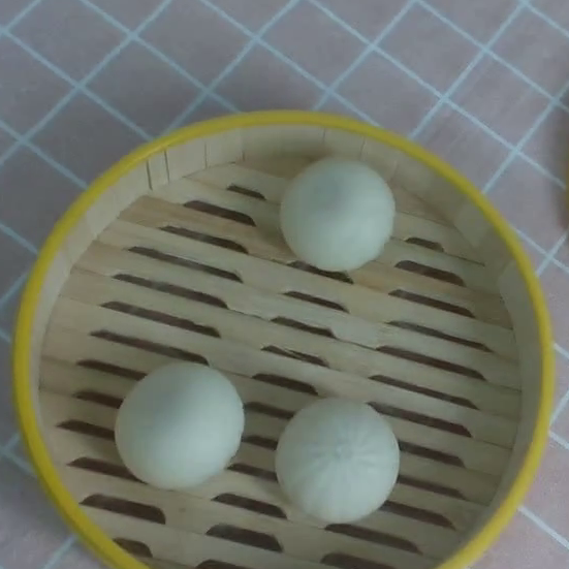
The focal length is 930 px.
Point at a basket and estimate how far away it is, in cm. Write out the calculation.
Pixel: (48, 287)
Edge pixels: (12, 371), (554, 371)
Size in the image = 554 - 12 = 542 px
Physical size: about 21.7 cm
Depth = focal length * physical size / size in the image = 930 * 21.7 / 542 = 37.2 cm
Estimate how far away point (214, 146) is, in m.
0.411
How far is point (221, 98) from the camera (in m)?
0.477
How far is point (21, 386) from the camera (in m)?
0.356
